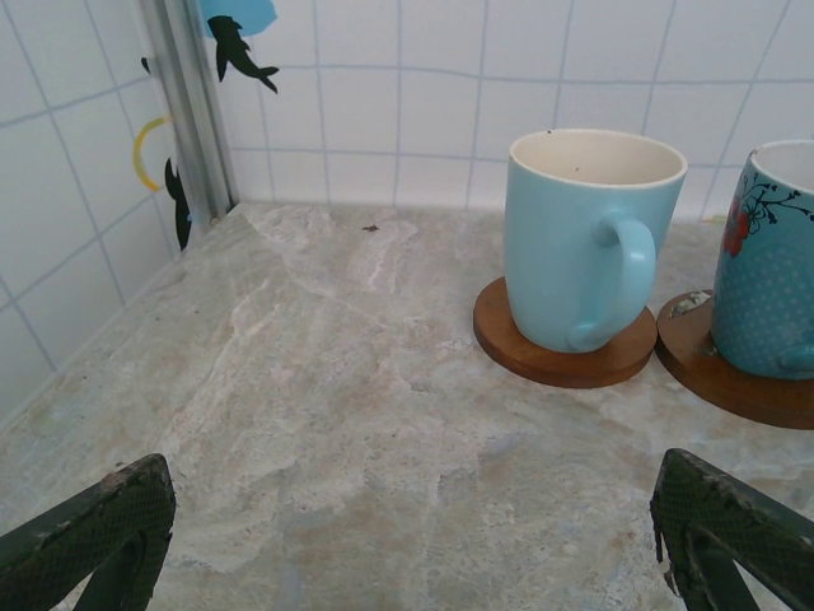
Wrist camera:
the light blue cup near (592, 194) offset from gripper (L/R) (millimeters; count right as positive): +77
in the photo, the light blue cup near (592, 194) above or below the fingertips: above
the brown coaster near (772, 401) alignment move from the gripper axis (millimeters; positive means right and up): [+183, -83]
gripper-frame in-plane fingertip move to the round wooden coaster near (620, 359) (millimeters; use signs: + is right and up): [+118, -80]
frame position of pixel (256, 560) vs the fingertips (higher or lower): lower
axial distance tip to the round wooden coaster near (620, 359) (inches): 6.4
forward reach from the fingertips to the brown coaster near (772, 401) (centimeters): 13.0
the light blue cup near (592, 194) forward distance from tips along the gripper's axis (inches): 5.5
